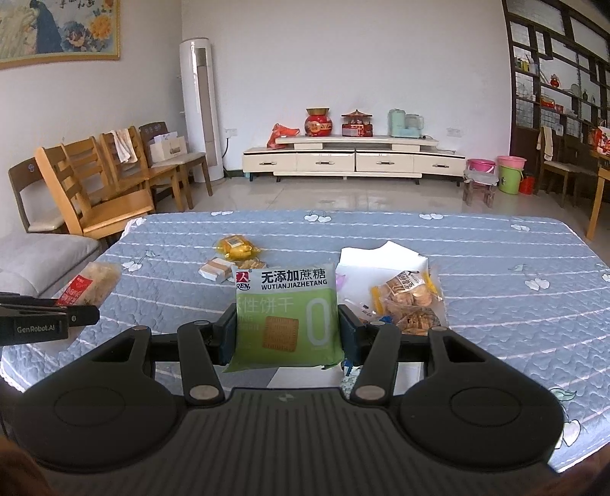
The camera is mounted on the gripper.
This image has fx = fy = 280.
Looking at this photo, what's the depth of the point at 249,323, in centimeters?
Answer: 11.4 cm
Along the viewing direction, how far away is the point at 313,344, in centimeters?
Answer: 11.0 cm
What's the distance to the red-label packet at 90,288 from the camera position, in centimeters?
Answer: 21.0 cm
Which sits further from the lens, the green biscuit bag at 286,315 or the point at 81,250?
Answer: the point at 81,250
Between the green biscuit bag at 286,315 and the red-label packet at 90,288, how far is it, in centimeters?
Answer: 20.8 cm
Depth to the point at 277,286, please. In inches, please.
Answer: 4.7 in
